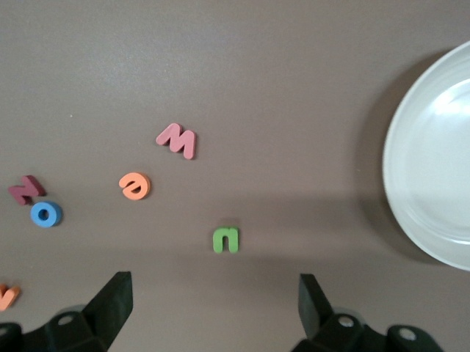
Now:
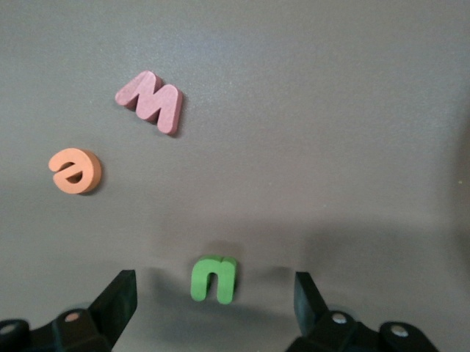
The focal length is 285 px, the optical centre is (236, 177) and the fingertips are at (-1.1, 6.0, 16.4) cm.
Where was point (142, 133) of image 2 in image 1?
[173, 160]
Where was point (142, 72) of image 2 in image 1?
[171, 124]
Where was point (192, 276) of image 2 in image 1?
[213, 239]
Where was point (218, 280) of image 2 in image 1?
[228, 240]
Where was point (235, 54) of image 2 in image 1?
[227, 109]
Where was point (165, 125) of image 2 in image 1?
[188, 154]
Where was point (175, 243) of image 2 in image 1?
[201, 221]
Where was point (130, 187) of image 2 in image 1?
[169, 192]
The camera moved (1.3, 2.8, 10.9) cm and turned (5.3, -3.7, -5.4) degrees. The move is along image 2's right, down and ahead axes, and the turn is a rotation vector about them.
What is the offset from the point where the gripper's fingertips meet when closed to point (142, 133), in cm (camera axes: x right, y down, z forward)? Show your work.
Same point in image 1: (173, 160)
Lens distortion: small
Corrected for the turn = (173, 160) rotated by (-5.3, 3.7, 5.4) degrees = (193, 181)
Disparity in x = 193 - 142 = 51 px
Pixels from centre = 193 - 236 = -43 px
Depth = (focal length * move right - pixels from centre * move ahead) / disparity = (285 * 1.3 - (-43) * 10.9) / 51 = (370.5 - (-468.7)) / 51 = 839.2 / 51 = 16.5 cm
Right of the camera = (x - centre x) * depth / focal length = (142 - 236) * 16.5 / 285 = -5.4 cm
Down from the camera = (y - centre y) * depth / focal length = (133 - 177) * 16.5 / 285 = -2.5 cm
Offset = (right, down, depth) - fingertips = (-5.4, -2.5, 16.5) - (-1.1, 6.0, 16.4) = (-4.3, -8.5, 0.1) cm
Between the fingers? no
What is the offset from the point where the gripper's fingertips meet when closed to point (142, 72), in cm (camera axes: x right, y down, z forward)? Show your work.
Same point in image 1: (171, 124)
Lens distortion: small
Corrected for the turn = (171, 124) rotated by (-5.3, 3.7, 5.4) degrees = (195, 146)
Disparity in y = 146 - 72 = 74 px
Pixels from centre = 146 - 177 = -31 px
Depth = (focal length * move down - pixels from centre * move ahead) / disparity = (285 * 2.8 - (-31) * 10.9) / 74 = (798 - (-337.9)) / 74 = 1135.9 / 74 = 15.4 cm
Right of the camera = (x - centre x) * depth / focal length = (142 - 236) * 15.4 / 285 = -5.1 cm
Down from the camera = (y - centre y) * depth / focal length = (72 - 177) * 15.4 / 285 = -5.7 cm
Offset = (right, down, depth) - fingertips = (-5.1, -5.7, 15.4) - (-1.1, 6.0, 16.4) = (-4.0, -11.7, -1.0) cm
Between the fingers? no
